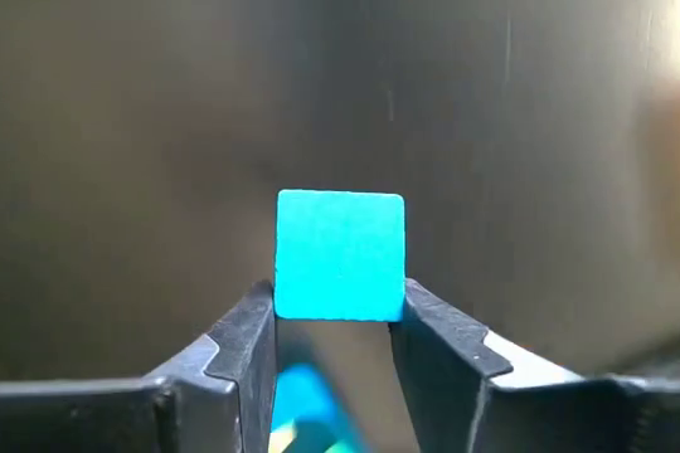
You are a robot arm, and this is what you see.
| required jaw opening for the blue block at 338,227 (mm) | 31 |
